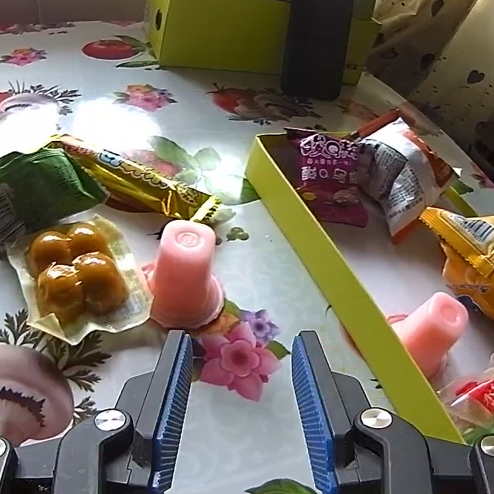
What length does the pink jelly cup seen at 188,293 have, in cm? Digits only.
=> 5.5
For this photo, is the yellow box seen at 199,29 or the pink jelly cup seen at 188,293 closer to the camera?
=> pink jelly cup
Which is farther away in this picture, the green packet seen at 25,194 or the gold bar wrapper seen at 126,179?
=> gold bar wrapper
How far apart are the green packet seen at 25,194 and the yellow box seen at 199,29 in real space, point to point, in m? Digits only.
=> 0.284
